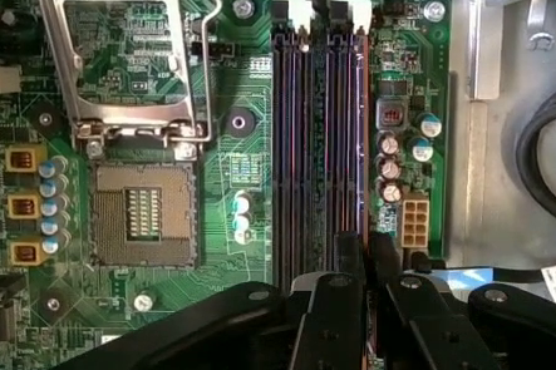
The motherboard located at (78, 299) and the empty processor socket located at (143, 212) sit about 1.8 inches from each other.
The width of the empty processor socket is 1.6 inches.
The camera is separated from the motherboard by 7.7 inches.
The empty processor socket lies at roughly 7.6 inches from the camera.
